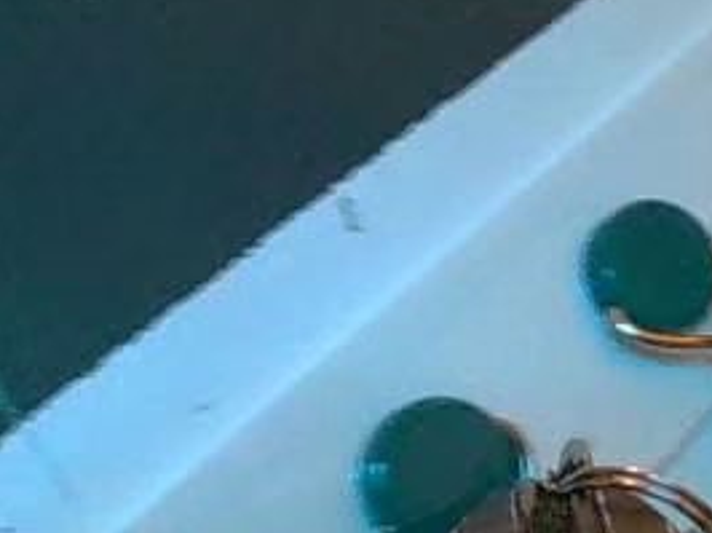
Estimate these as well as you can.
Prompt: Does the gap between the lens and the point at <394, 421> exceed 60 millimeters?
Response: yes

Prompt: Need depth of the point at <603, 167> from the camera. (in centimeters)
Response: The depth of the point at <603, 167> is 15.3 centimeters.

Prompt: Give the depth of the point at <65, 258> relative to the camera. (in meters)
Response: The distance from the camera to the point at <65, 258> is 0.130 meters.

